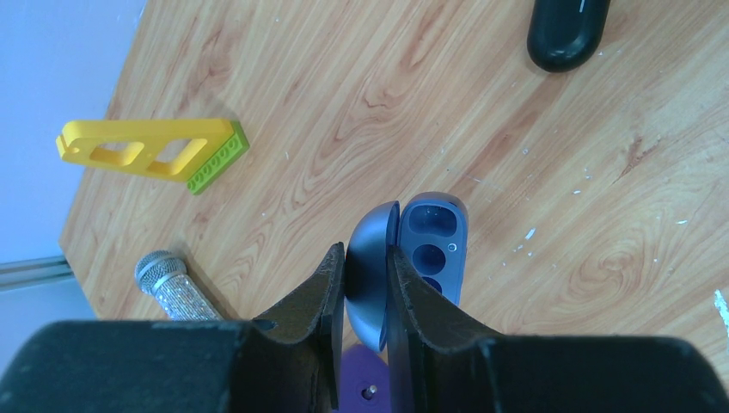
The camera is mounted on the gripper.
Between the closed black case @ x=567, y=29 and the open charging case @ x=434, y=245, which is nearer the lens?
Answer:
That would be the open charging case.
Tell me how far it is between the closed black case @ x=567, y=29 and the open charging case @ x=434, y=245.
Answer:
0.155 metres
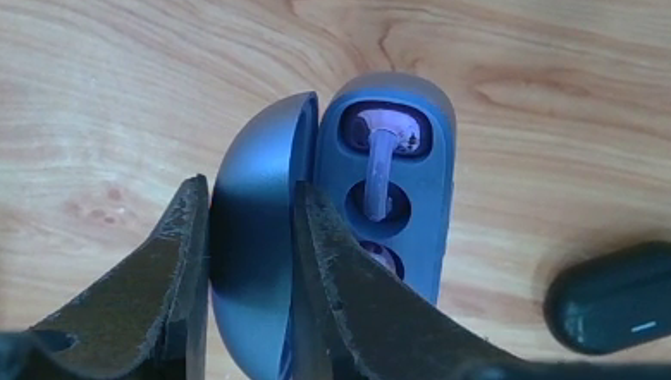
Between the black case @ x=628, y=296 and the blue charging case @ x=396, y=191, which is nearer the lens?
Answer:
That would be the blue charging case.
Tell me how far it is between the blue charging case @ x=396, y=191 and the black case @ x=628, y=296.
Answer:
0.201 metres
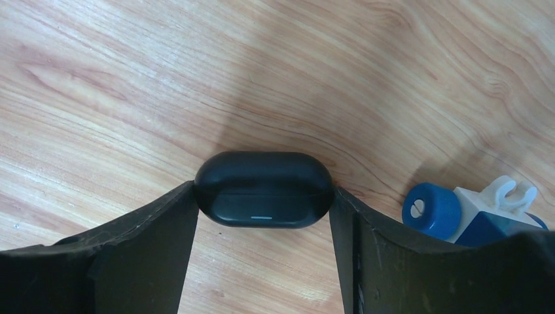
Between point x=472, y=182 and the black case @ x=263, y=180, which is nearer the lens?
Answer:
That would be the black case @ x=263, y=180.
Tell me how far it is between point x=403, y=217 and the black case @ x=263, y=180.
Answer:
0.079 metres
